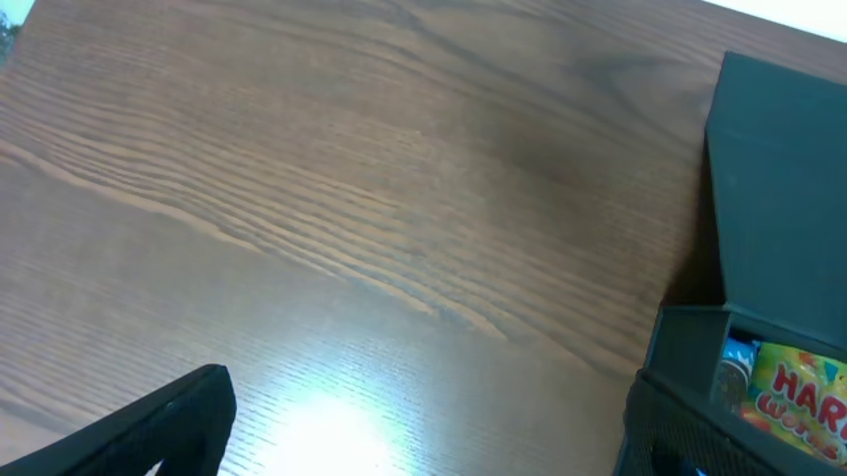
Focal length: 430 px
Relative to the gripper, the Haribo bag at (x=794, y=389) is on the right.
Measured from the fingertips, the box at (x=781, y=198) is 39.3cm away.
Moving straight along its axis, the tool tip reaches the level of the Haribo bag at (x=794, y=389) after 17.6cm.
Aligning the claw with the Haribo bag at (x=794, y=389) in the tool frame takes 28.7cm to the right and 17.9cm down.
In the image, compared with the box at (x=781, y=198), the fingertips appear lower.
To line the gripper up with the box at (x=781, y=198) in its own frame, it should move 29.2cm to the right and 5.2cm down.
